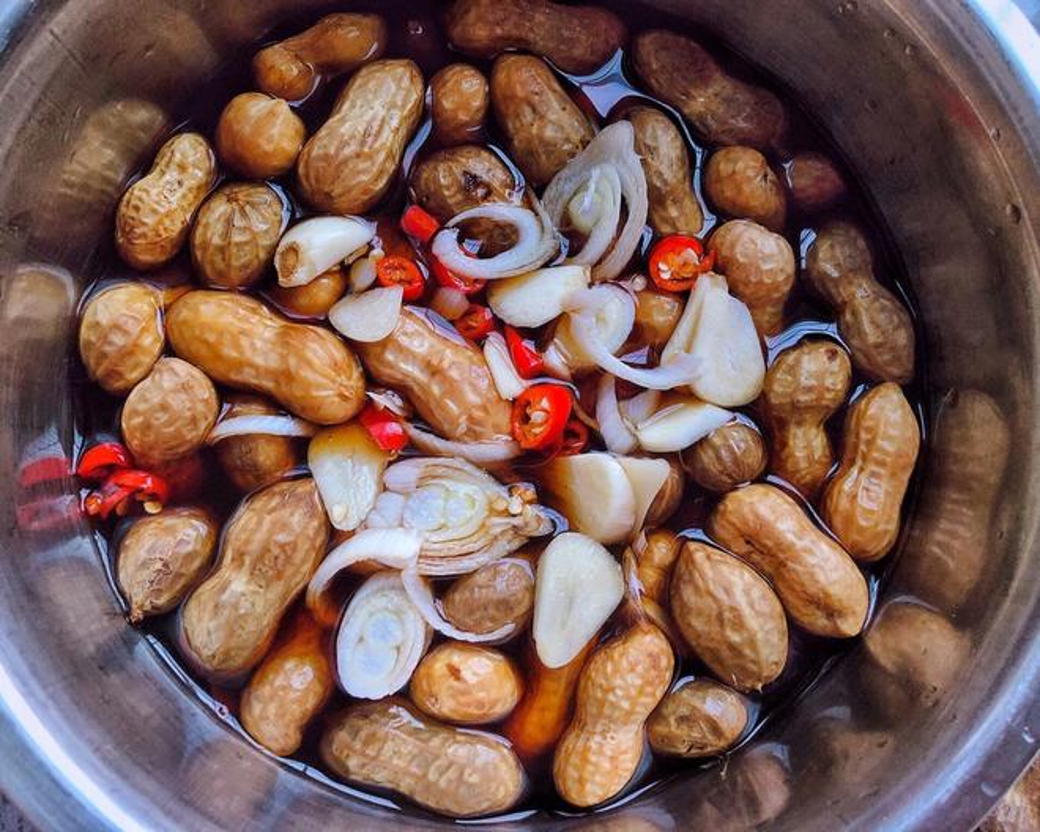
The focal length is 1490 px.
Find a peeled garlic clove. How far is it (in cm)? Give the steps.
Position in the image: (572, 596)
Edges: (552, 667), (590, 538)
Size in pixels = √((590 - 552)² + (667 - 538)²) = 134 px
True size ≈ 2.4 cm
Distance from the camera = focal length × true size / size in pixels = 1490 × 2.4 / 134 = 26.7 cm
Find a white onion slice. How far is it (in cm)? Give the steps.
Position in the image: (631, 189)
Edges: (604, 128), (609, 279)
Size in pixels = √((609 - 604)² + (279 - 128)²) = 151 px
True size ≈ 2.8 cm
Distance from the camera = focal length × true size / size in pixels = 1490 × 2.8 / 151 = 27.6 cm
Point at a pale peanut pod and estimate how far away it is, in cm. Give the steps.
Position in the image: (423, 760)
Edges: (326, 730), (525, 790)
Size in pixels = √((525 - 326)² + (790 - 730)²) = 208 px
True size ≈ 3.7 cm
Distance from the camera = focal length × true size / size in pixels = 1490 × 3.7 / 208 = 26.5 cm
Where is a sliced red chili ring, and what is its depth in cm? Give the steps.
Position in the image: (541, 416)
Edges: (523, 448), (558, 385)
Size in pixels = √((558 - 523)² + (448 - 385)²) = 72 px
True size ≈ 1.3 cm
Distance from the camera = focal length × true size / size in pixels = 1490 × 1.3 / 72 = 26.9 cm
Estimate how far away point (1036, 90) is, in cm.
24.0
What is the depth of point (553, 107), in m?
0.272
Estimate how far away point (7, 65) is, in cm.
23.7
